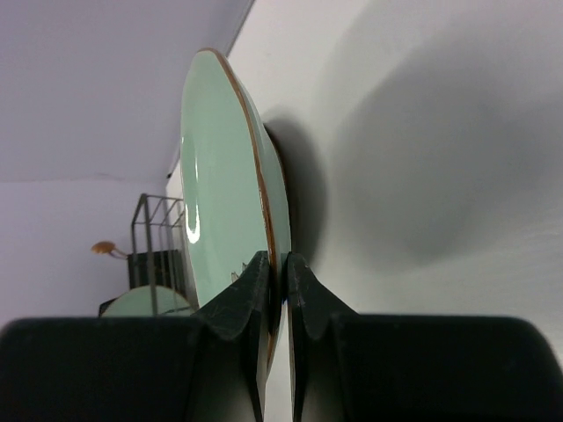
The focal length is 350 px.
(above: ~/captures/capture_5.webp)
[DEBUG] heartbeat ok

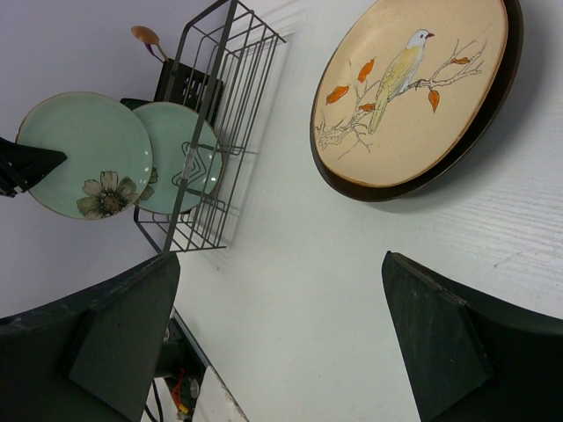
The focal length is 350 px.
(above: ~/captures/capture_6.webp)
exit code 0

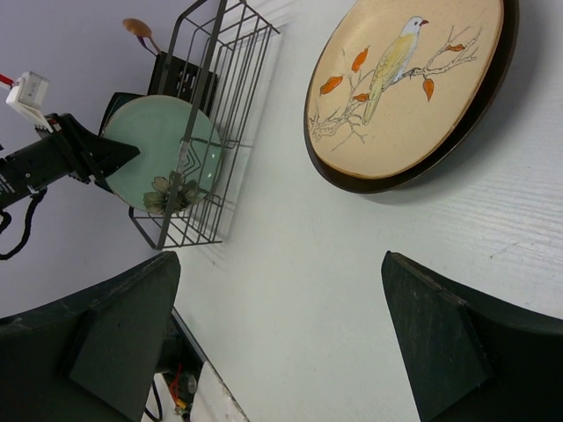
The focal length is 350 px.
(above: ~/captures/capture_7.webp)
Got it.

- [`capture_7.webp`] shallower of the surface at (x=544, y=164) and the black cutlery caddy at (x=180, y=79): surface at (x=544, y=164)
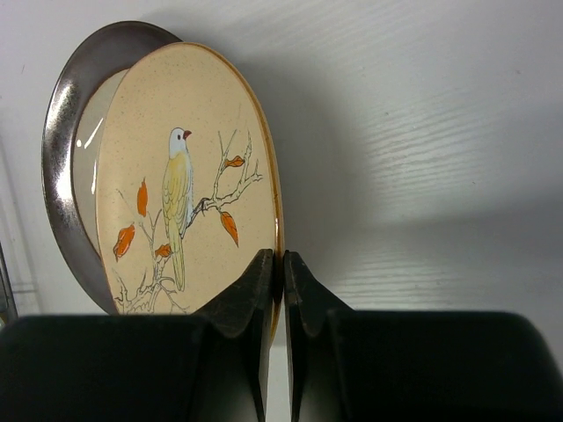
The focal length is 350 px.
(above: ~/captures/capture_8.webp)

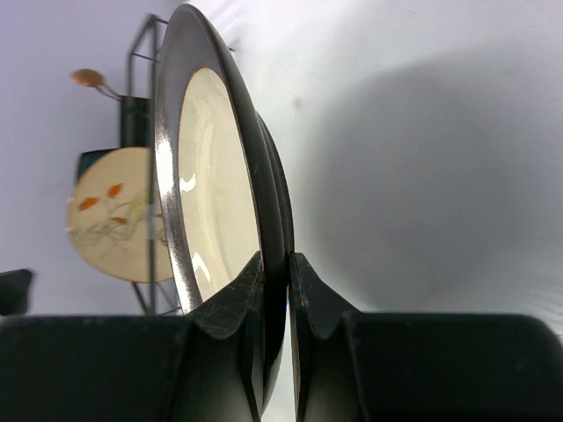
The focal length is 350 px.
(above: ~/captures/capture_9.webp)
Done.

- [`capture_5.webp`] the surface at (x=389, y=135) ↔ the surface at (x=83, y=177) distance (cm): 89
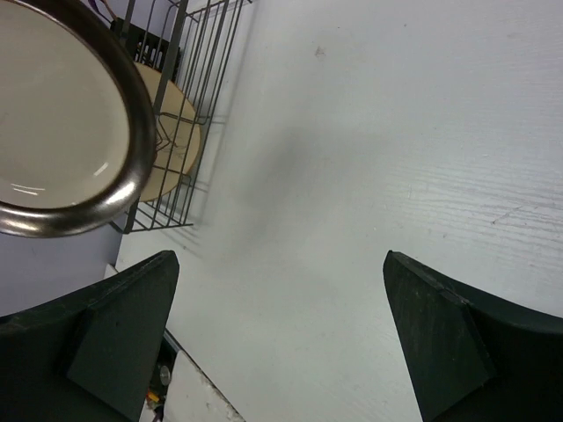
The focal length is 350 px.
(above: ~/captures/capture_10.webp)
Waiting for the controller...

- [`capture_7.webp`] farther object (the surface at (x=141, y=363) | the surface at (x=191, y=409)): surface at (x=191, y=409)
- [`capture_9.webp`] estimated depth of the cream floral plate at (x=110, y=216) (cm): 50
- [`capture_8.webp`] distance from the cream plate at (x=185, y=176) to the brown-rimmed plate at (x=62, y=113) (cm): 18
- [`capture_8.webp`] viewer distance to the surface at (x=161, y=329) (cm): 3
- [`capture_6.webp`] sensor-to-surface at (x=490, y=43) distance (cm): 25
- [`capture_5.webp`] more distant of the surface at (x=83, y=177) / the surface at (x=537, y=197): surface at (x=83, y=177)
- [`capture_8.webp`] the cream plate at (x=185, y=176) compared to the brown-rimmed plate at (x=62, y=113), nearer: cream plate
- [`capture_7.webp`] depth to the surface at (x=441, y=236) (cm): 28
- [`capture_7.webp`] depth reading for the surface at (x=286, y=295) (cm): 42
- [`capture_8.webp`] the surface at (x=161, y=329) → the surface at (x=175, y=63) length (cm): 19
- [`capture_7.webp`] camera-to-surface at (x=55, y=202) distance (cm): 73
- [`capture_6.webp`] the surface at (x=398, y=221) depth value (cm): 32
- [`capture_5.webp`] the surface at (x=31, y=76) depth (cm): 56
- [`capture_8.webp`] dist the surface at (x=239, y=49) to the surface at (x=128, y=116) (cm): 9
